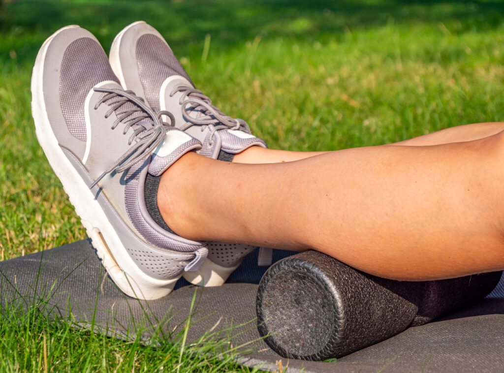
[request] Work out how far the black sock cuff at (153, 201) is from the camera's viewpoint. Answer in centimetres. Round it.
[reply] Roughly 68 centimetres from the viewpoint.
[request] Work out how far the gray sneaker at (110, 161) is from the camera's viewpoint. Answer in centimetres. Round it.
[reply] Roughly 71 centimetres from the viewpoint.
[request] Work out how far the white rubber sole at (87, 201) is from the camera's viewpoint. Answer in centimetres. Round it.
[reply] Roughly 72 centimetres from the viewpoint.
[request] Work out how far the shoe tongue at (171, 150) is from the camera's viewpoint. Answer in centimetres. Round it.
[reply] Roughly 68 centimetres from the viewpoint.
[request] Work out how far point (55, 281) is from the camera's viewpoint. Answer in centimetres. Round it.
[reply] Roughly 70 centimetres from the viewpoint.
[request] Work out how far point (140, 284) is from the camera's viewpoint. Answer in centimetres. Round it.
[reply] Roughly 69 centimetres from the viewpoint.
